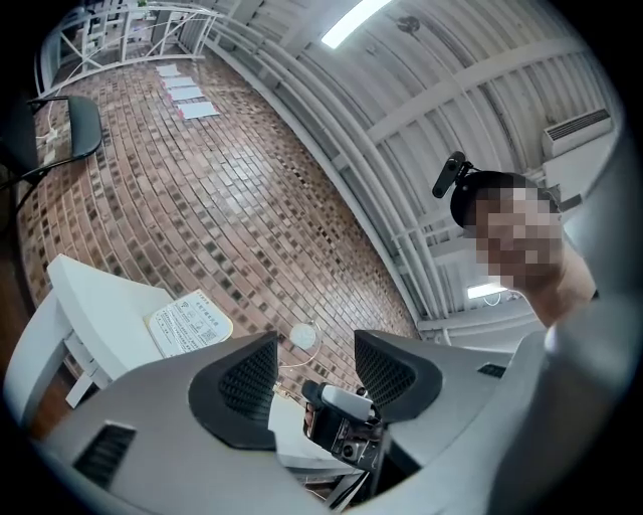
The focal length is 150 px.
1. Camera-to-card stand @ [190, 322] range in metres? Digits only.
0.19
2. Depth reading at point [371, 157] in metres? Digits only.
1.41
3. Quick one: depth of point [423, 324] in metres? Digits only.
2.18
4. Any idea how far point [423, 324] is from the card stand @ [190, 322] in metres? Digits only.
3.03
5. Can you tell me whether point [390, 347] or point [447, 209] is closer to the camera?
point [390, 347]
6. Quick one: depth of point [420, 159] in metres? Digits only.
1.43
